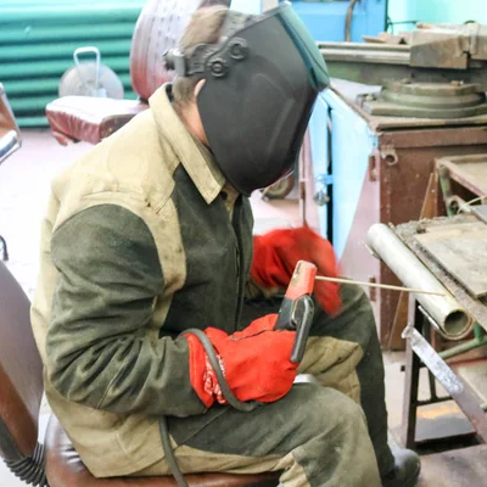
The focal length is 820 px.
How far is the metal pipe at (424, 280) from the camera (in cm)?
154.9
